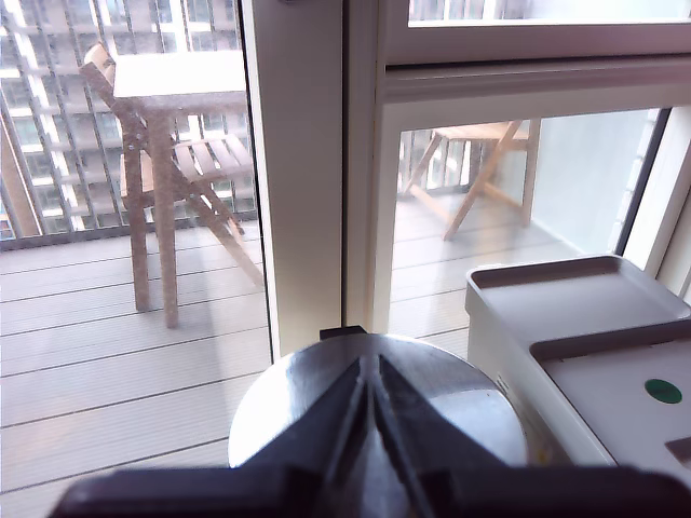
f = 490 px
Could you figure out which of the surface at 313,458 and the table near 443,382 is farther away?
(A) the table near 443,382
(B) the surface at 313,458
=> (A) the table near 443,382
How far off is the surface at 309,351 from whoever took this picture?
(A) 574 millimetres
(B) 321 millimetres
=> (A) 574 millimetres
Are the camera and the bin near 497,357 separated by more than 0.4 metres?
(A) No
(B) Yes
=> (B) Yes
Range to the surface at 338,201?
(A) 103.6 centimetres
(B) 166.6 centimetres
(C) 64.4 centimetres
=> (C) 64.4 centimetres
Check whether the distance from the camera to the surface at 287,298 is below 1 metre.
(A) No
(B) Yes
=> (B) Yes
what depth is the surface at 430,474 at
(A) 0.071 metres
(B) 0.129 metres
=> (A) 0.071 metres
